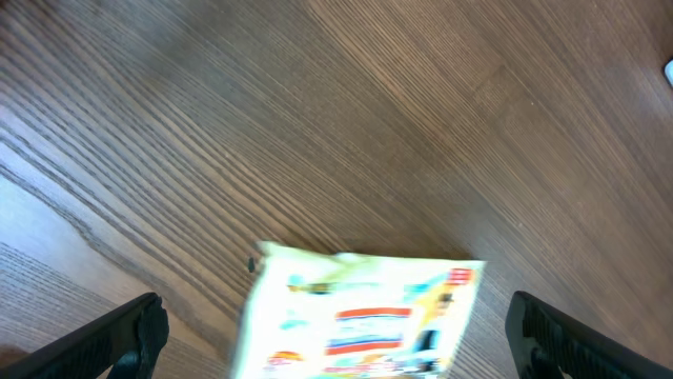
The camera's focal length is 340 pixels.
how far is the point at (110,335) from the point at (326,247) in real life
Give it in m.
0.232 m
Estimate how far from the lens the point at (110,335) is. Give it in m.
0.073 m
Farther one, the point at (572,346) or the point at (583,188)?
the point at (583,188)
What is the distance between the point at (405,18) and the point at (101,242), measured point to point? Give it in m.
0.300 m
